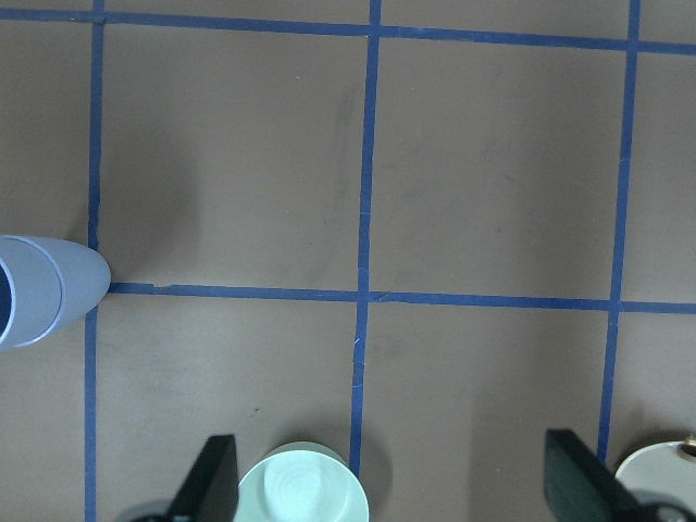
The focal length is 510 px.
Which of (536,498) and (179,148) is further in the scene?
(536,498)

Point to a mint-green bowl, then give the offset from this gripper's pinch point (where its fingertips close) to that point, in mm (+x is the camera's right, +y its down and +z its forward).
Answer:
[303, 493], offset (-55, 158, 310)

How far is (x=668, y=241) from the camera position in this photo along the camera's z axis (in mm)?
466

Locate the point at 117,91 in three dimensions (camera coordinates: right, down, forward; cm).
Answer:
(-20.3, -14.8, 44.1)

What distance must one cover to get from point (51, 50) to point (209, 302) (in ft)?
0.846

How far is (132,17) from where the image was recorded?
0.436m

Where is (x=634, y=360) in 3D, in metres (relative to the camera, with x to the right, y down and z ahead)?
(0.266, 0.093, 0.473)

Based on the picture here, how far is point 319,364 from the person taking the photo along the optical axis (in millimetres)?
464

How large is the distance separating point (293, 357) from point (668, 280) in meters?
0.355

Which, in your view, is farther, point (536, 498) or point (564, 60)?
point (536, 498)

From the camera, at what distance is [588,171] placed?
0.459 metres

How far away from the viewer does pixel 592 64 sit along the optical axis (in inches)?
17.78

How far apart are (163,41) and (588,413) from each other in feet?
1.681

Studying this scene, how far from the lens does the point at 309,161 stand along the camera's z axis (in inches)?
17.72

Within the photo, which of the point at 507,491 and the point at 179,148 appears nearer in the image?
the point at 179,148

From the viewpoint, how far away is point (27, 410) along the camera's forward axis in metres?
0.459

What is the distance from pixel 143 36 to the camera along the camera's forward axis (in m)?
0.438

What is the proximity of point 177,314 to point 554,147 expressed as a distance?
0.372 metres
